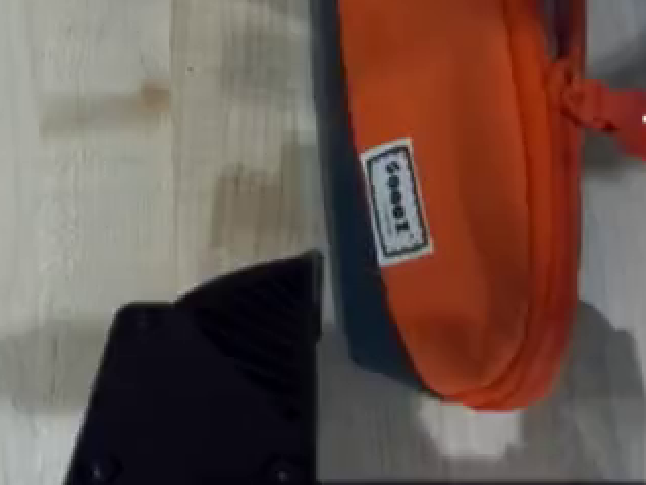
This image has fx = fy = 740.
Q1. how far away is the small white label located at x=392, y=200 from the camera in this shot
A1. 8.9 inches.

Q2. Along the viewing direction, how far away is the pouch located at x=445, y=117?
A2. 8.2 inches.

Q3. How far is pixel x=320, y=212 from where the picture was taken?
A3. 10.7 inches.

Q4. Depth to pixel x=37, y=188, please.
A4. 10.2 inches.

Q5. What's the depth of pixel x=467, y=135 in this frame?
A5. 7.9 inches.

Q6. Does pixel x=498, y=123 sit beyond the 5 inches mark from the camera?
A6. Yes.

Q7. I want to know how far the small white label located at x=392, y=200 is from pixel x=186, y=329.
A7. 4.1 inches.

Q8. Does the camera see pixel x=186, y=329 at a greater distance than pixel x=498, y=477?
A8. No.

